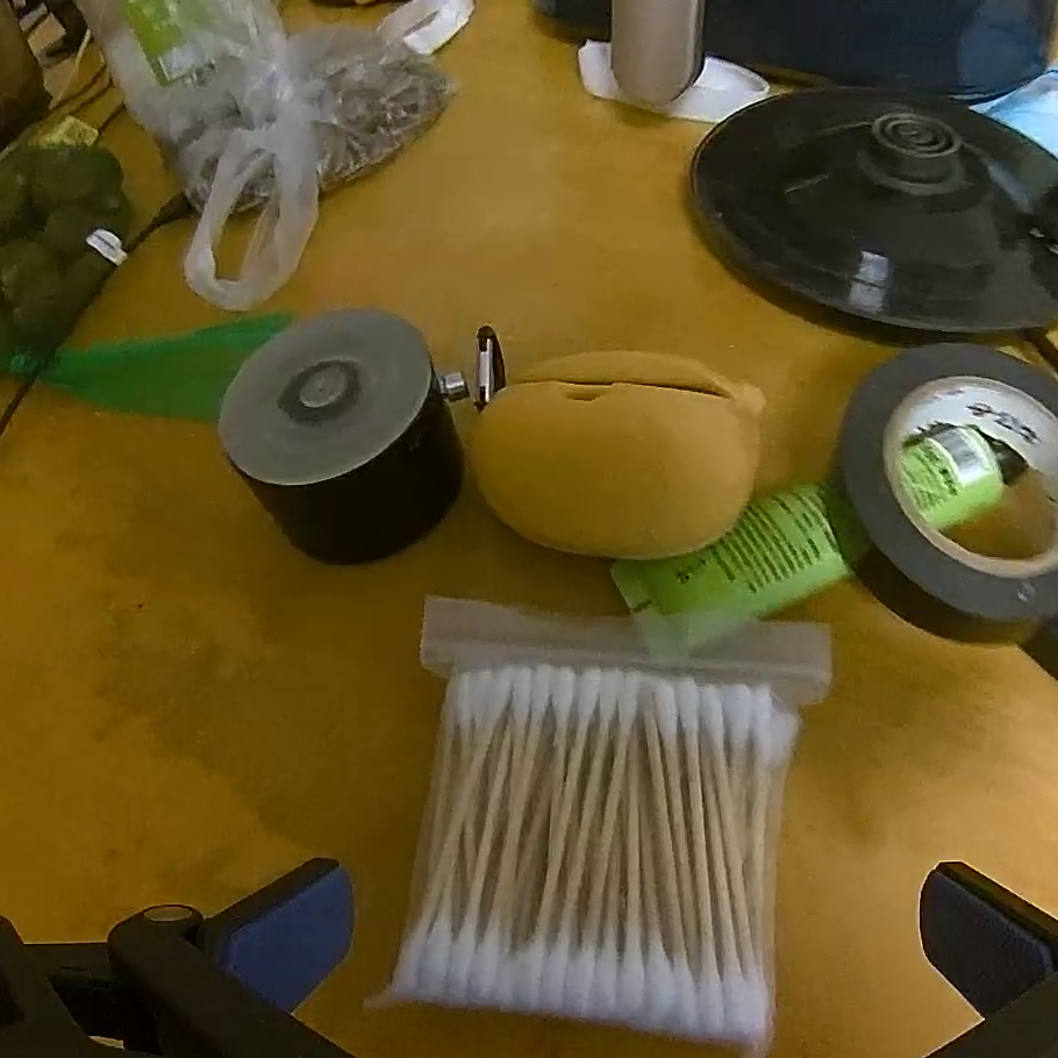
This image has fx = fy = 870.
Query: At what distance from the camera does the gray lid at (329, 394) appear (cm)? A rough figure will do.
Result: The distance from the camera to the gray lid at (329, 394) is 18 centimetres.
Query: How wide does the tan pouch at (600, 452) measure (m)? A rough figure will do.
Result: The breadth of the tan pouch at (600, 452) is about 0.06 metres.
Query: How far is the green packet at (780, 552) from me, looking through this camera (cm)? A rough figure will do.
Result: The estimated depth of the green packet at (780, 552) from the camera is 20 centimetres.
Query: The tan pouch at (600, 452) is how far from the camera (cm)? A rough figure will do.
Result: Along the camera's viewing axis, the tan pouch at (600, 452) is 18 centimetres out.
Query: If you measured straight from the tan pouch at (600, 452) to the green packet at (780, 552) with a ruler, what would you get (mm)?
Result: The actual distance between the tan pouch at (600, 452) and the green packet at (780, 552) is close to 50 millimetres.
